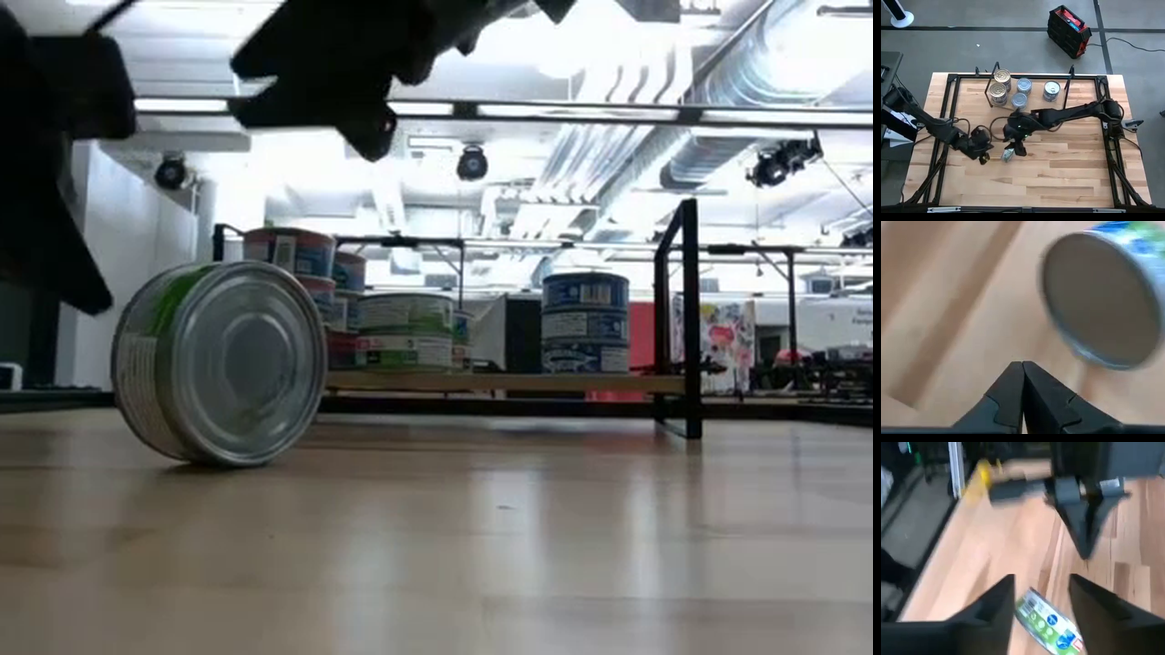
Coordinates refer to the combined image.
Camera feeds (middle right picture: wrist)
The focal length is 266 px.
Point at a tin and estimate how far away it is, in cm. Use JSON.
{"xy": [1119, 293], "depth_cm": 13.1}
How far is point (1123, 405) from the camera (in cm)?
18.4
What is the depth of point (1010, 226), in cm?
21.5
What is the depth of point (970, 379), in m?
0.170
